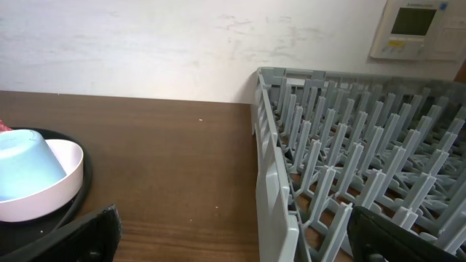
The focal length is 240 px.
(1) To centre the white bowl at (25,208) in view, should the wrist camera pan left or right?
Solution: left
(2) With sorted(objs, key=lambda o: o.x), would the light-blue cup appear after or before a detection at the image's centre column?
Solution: before
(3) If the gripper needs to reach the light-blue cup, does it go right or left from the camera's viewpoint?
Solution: left
